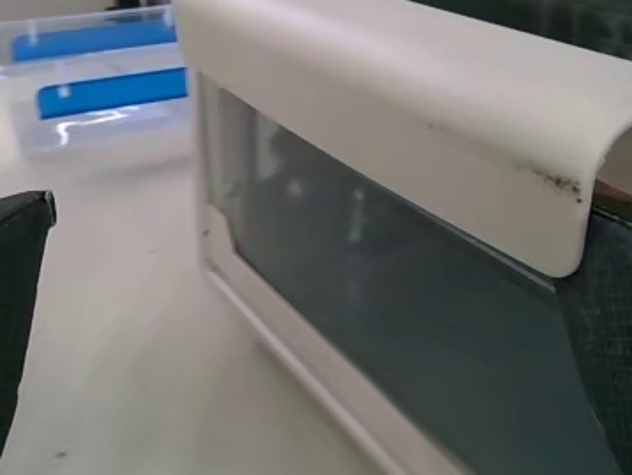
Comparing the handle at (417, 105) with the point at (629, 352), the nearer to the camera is the point at (629, 352).
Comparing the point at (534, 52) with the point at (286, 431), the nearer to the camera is the point at (534, 52).
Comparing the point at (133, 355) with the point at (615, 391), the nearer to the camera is the point at (615, 391).
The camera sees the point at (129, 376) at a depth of 313 millimeters.
